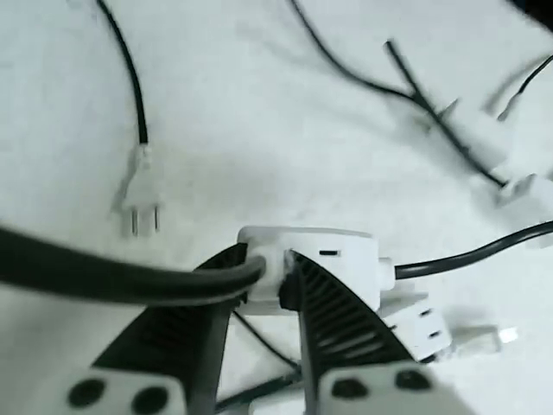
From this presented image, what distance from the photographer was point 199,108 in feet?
0.833

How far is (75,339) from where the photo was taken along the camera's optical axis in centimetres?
20.5

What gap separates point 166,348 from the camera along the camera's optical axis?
0.288 feet

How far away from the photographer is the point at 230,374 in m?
0.212

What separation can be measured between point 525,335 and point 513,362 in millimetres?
20

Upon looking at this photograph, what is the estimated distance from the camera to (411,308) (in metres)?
0.220

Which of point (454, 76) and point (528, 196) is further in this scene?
point (454, 76)

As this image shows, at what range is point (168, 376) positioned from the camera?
7.9cm

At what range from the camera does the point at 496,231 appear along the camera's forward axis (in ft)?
0.868

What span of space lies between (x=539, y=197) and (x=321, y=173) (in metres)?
0.136

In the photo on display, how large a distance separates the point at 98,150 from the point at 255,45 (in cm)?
12.7

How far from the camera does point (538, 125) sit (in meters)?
0.294

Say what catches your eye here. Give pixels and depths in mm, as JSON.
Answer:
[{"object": "white outlet socket", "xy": [333, 259], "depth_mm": 150}, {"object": "small plug", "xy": [420, 328], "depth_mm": 220}]

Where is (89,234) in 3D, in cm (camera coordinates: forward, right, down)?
(22.1, -11.1, 1.5)

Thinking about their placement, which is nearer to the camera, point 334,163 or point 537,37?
point 334,163

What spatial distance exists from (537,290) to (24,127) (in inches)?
13.30

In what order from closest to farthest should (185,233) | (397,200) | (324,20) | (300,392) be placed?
(300,392)
(185,233)
(397,200)
(324,20)

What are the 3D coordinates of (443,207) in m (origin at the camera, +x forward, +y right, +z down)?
(0.263, 0.107, 0.000)
